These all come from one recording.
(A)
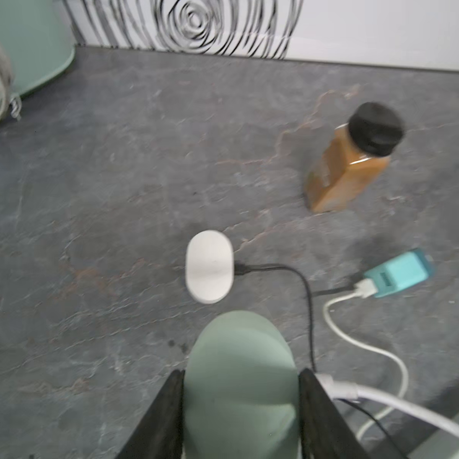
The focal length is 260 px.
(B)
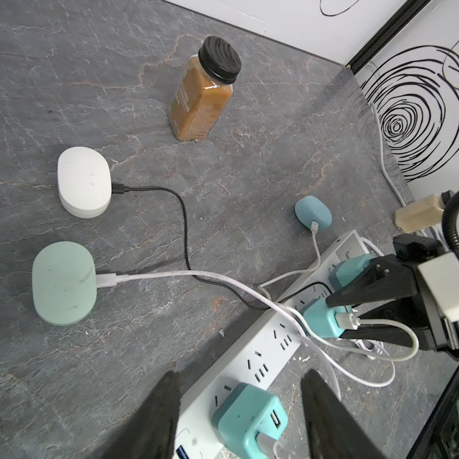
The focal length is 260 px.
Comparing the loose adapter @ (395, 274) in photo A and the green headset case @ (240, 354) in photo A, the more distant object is the loose adapter.
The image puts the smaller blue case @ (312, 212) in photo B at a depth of 38.7 cm.
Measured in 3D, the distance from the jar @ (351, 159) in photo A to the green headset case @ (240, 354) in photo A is 18.6 cm.
